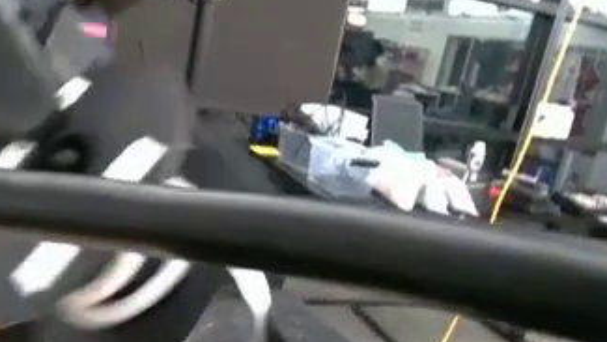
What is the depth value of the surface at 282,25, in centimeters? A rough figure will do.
326 cm

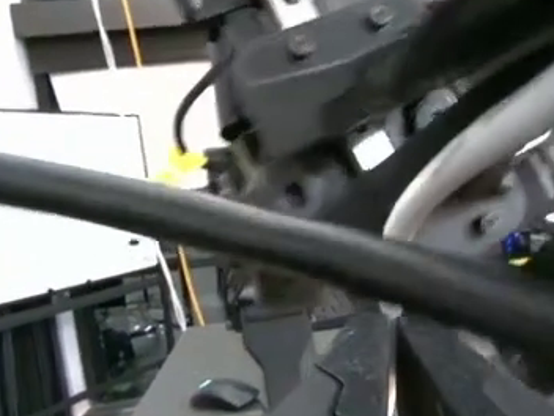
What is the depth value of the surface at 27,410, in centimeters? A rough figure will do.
263 cm

